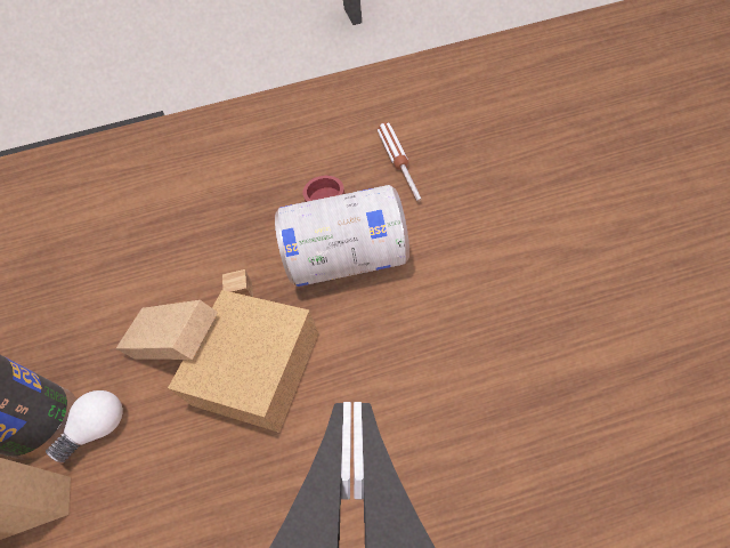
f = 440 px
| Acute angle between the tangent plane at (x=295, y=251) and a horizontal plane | 47 degrees |
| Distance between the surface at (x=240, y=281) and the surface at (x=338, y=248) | 10.4 centimeters |
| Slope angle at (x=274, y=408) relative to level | 89 degrees |
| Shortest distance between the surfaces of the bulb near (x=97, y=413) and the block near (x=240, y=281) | 11.8 centimeters |
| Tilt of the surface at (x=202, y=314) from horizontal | 60 degrees |
